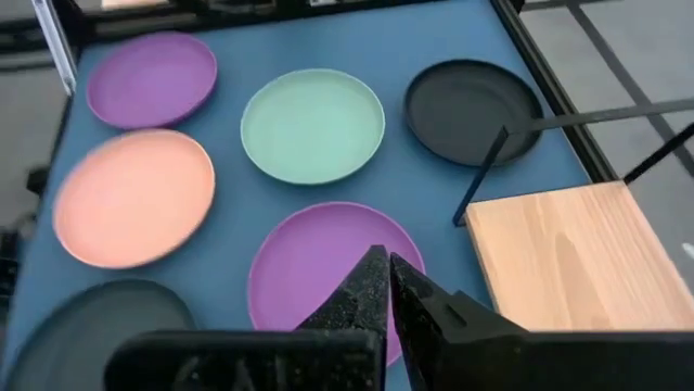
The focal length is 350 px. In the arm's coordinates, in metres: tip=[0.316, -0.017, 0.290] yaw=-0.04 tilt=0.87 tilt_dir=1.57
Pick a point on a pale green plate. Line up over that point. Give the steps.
Pale green plate: pixel (315, 118)
Going straight down, the gripper lands at: (370, 351)
Error right in the image ≈ -0.072 m
Error up in the image ≈ 0.307 m
Image right, in the arm's axes = (cos(yaw), sin(yaw)) = (cos(-0.04), sin(-0.04)) = (0.999, -0.040)
Image up, in the arm's axes = (-sin(yaw), cos(yaw)) = (0.040, 0.999)
Move = error right * image right + error up * image up = -0.072 * (0.999, -0.040) + 0.307 * (0.040, 0.999) = (-0.060, 0.310) m
Goal = tip + move = (0.316, -0.017) + (-0.060, 0.310) = (0.256, 0.293) m
Length of the move = sqrt((-0.060)^2 + 0.310^2) = 0.316 m
Lined up before moving (within 0.02 m)? 0.316 >= 0.02, so no
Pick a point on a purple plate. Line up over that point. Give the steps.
Purple plate: pixel (317, 244)
Going straight down, the gripper lands at: (370, 351)
Error right in the image ≈ -0.061 m
Error up in the image ≈ 0.118 m
Image right, in the arm's axes = (cos(yaw), sin(yaw)) = (cos(-0.04), sin(-0.04)) = (0.999, -0.040)
Image up, in the arm's axes = (-sin(yaw), cos(yaw)) = (0.040, 0.999)
Move = error right * image right + error up * image up = -0.061 * (0.999, -0.040) + 0.118 * (0.040, 0.999) = (-0.056, 0.120) m
Goal = tip + move = (0.316, -0.017) + (-0.056, 0.120) = (0.260, 0.103) m
Length of the move = sqrt((-0.056)^2 + 0.120^2) = 0.132 m
Lined up before moving (within 0.02 m)? 0.132 >= 0.02, so no
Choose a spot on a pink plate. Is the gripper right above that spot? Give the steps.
Pink plate: pixel (133, 201)
Going straight down, the gripper lands at: (370, 351)
Error right in the image ≈ -0.300 m
Error up in the image ≈ 0.176 m
Image right, in the arm's axes = (cos(yaw), sin(yaw)) = (cos(-0.04), sin(-0.04)) = (0.999, -0.040)
Image up, in the arm's axes = (-sin(yaw), cos(yaw)) = (0.040, 0.999)
Move = error right * image right + error up * image up = -0.300 * (0.999, -0.040) + 0.176 * (0.040, 0.999) = (-0.293, 0.188) m
Goal = tip + move = (0.316, -0.017) + (-0.293, 0.188) = (0.023, 0.171) m
Length of the move = sqrt((-0.293)^2 + 0.188^2) = 0.348 m
Lined up (within 0.02 m)? 0.348 >= 0.02, so no
